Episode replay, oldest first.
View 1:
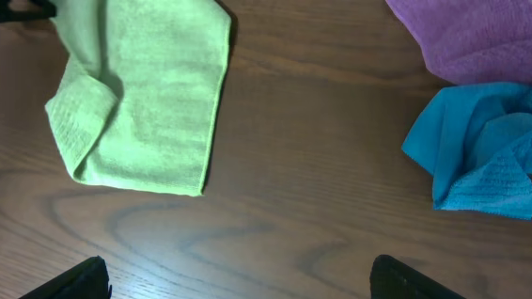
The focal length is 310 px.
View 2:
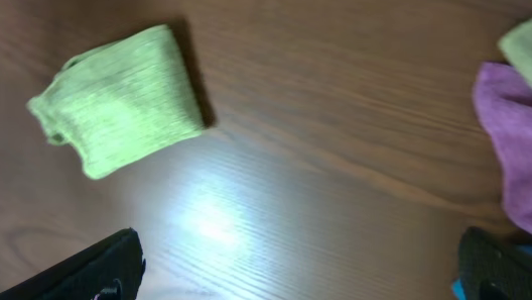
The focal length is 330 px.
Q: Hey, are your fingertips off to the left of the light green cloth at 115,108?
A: Nope
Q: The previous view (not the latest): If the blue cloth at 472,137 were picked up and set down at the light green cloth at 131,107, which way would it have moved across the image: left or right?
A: Left
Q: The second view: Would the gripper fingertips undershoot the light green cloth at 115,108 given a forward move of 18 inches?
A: Nope
